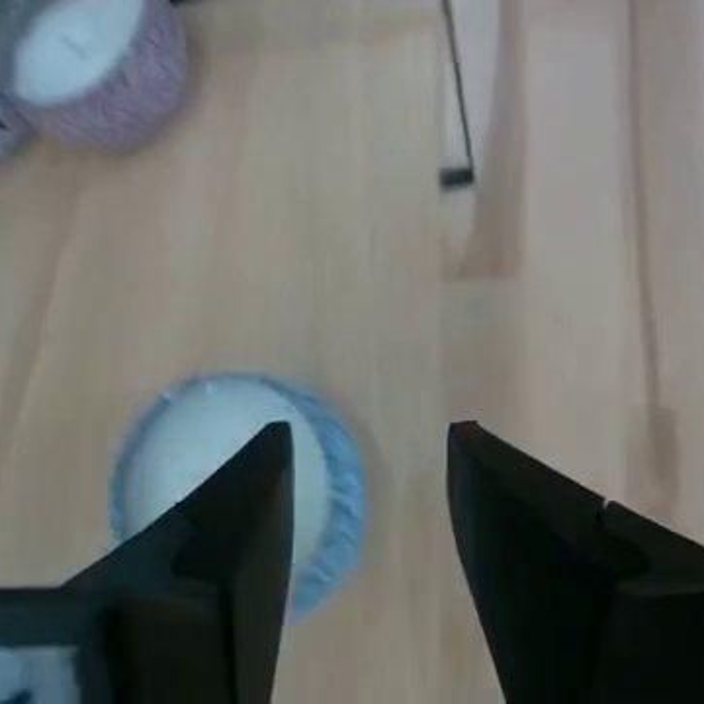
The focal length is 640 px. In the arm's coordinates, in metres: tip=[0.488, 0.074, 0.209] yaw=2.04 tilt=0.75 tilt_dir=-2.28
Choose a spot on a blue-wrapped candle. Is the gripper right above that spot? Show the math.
Blue-wrapped candle: at (186, 442)
Going straight down, the gripper lands at: (498, 525)
Gap right in the image ≈ -0.055 m
Gap up in the image ≈ 0.010 m
Image right, in the arm's axes = (cos(yaw), sin(yaw)) = (cos(2.04), sin(2.04)) = (-0.452, 0.892)
Image up, in the arm's axes = (-sin(yaw), cos(yaw)) = (-0.892, -0.452)
Move = gap right · image right + gap up · image up = -0.055 · (-0.452, 0.892) + 0.010 · (-0.892, -0.452) = (0.016, -0.054) m
Goal = tip + move = (0.488, 0.074) + (0.016, -0.054) = (0.504, 0.020) m
Distance to move = √(0.016² + (-0.054)²) = 0.056 m
Lined up (within 0.02 m)? 0.056 ≥ 0.02, so no
